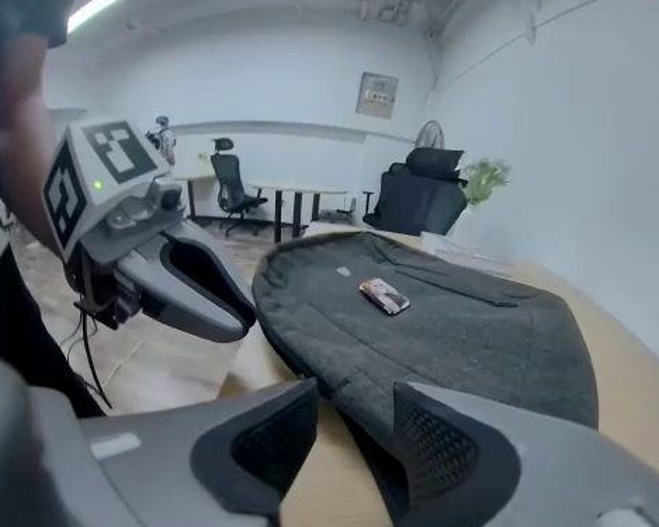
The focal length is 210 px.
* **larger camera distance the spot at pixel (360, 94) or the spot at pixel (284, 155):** the spot at pixel (284, 155)
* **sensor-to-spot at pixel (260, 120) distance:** 2.42m
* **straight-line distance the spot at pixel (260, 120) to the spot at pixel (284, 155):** 0.55m
